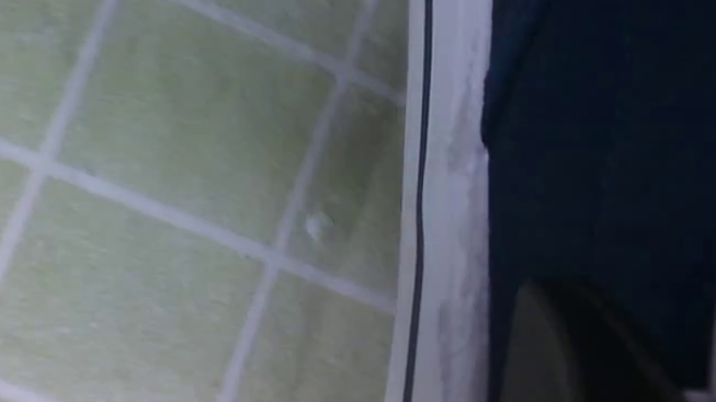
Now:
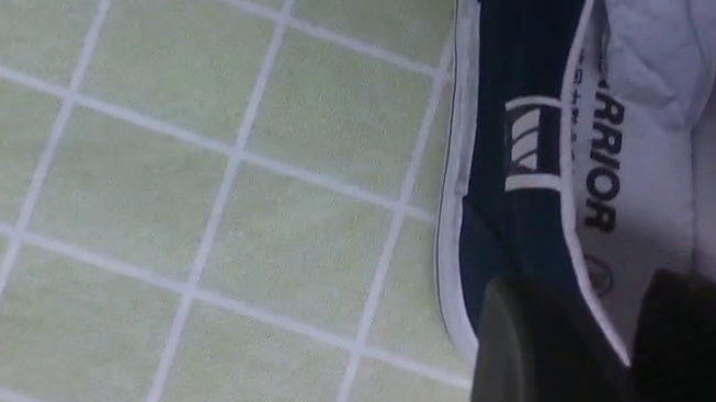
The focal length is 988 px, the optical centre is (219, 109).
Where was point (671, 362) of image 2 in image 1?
on the gripper
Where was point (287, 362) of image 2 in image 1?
out of view
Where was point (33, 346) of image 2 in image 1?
out of view
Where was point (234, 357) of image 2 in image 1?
out of view
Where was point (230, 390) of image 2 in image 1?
out of view
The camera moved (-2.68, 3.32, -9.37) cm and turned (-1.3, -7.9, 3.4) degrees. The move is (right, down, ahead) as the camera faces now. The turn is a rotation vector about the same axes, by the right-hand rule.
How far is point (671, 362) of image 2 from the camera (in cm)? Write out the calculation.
In image 1: it moves with the camera, so can't triangulate
Depth by eye ≈ 10.6 cm
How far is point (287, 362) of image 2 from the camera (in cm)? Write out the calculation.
In image 1: out of view, so can't triangulate
Depth by eye ≈ 27.3 cm
